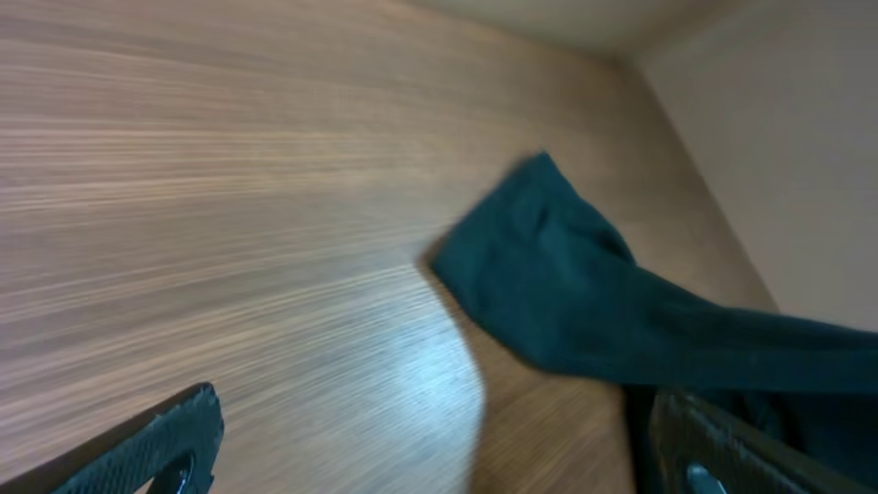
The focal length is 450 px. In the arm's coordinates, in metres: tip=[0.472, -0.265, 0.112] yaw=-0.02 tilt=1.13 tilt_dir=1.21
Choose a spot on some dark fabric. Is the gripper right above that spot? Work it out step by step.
Dark fabric: pixel (543, 279)
Spot straight below the gripper: (261, 461)
Offset right in the image ≈ 0.184 m
Offset up in the image ≈ 0.143 m
Image right, in the arm's axes = (cos(yaw), sin(yaw)) = (cos(-0.02), sin(-0.02)) = (1.000, -0.020)
Image up, in the arm's axes = (-sin(yaw), cos(yaw)) = (0.020, 1.000)
Move = offset right × image right + offset up × image up = 0.184 × (1.000, -0.020) + 0.143 × (0.020, 1.000) = (0.187, 0.139) m
Goal = tip + move = (0.472, -0.265) + (0.187, 0.139) = (0.659, -0.126) m
Distance to move = √(0.187² + 0.139²) = 0.233 m
Lined up (within 0.02 m)? 0.233 ≥ 0.02, so no
